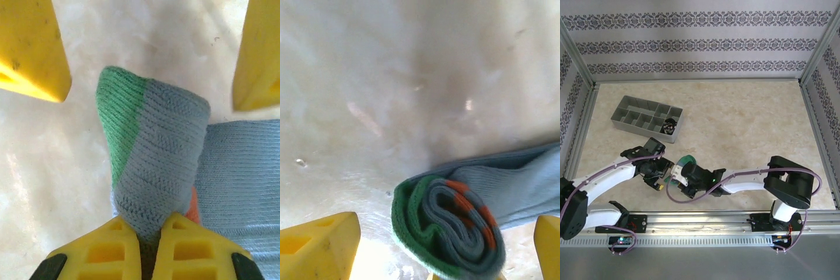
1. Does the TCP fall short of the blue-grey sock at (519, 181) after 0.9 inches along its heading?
yes
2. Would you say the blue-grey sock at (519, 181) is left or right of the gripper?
right
